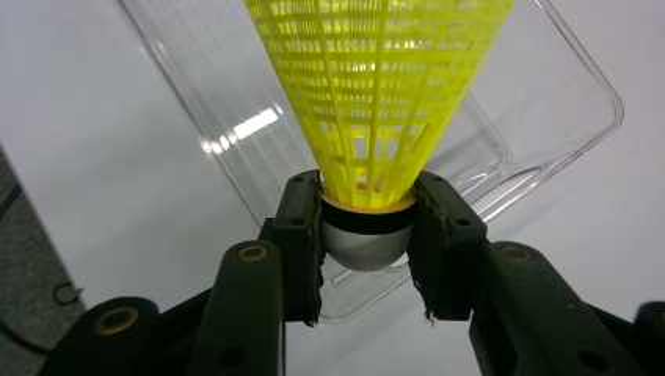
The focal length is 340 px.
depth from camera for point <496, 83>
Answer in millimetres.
Looks like 225mm.

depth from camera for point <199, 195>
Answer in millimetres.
Looks like 193mm.

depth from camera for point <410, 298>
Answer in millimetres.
Looks like 195mm.

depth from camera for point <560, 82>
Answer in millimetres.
Looks like 231mm.

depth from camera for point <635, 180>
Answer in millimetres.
Looks like 225mm.

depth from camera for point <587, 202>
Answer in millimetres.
Looks like 218mm.

